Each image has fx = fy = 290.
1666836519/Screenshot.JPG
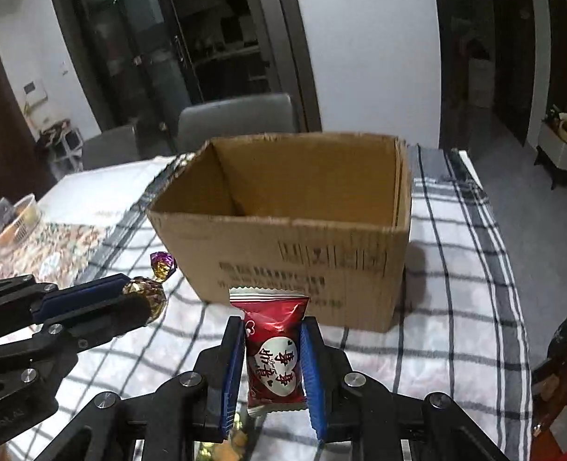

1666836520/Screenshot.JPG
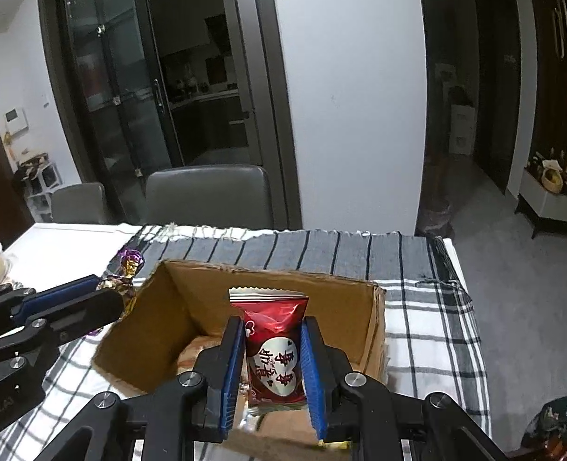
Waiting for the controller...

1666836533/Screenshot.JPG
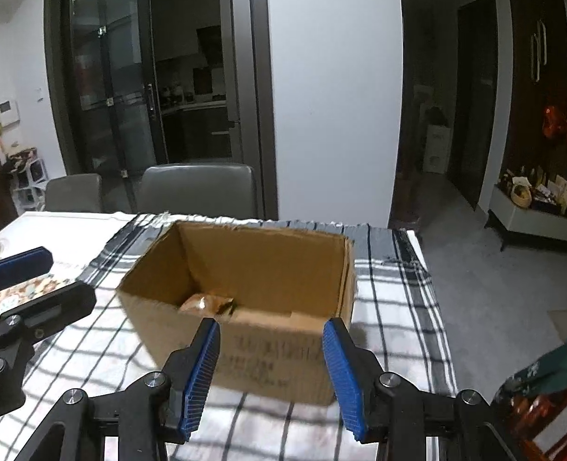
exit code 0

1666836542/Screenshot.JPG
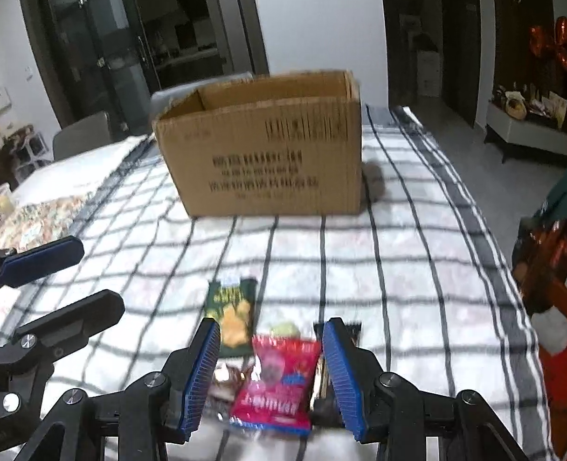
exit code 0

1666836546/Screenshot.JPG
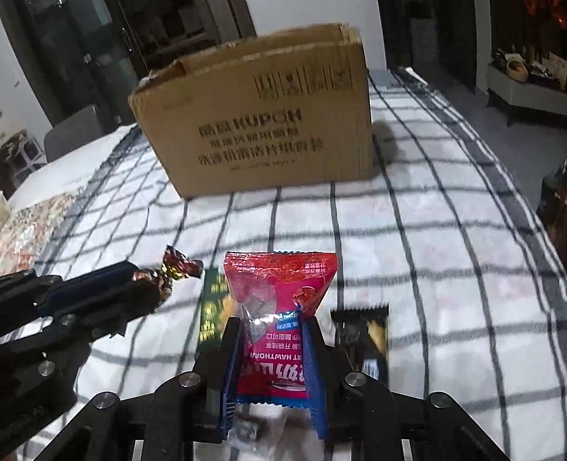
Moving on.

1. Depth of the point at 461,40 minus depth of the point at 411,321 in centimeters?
176.7 centimeters
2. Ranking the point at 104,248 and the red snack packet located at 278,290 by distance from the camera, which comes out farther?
The point at 104,248
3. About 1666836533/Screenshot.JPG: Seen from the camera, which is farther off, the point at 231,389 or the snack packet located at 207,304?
The snack packet located at 207,304
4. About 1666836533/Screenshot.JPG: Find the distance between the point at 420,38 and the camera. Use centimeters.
261.2 centimeters
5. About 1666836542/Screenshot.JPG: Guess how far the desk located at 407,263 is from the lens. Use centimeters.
28.4 centimeters
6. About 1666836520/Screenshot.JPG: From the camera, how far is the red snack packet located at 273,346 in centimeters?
10.9 centimeters
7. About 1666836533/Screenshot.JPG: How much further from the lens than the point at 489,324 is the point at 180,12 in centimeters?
150.0 centimeters
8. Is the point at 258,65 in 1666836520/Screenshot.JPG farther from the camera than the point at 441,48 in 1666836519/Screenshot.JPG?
Yes
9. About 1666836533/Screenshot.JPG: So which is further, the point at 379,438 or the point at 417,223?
The point at 417,223
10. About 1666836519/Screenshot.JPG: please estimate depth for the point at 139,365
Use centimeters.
29.3 centimeters
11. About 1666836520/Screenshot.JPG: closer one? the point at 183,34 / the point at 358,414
The point at 358,414
